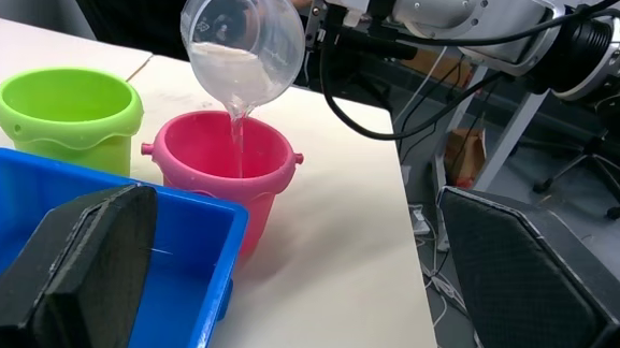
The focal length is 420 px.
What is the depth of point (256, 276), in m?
0.340
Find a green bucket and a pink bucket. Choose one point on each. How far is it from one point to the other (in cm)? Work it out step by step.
Green bucket: pixel (53, 103), depth ≈ 35.5 cm
Pink bucket: pixel (193, 150), depth ≈ 36.2 cm
Difference across the image ≈ 12.5 cm
Depth difference = 36.2 - 35.5 = 0.7 cm
Distance = √(difference across the image² + depth difference²) = √(12.5² + 0.7²) = 12.5 cm
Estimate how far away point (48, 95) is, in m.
0.350
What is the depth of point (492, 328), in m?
0.078
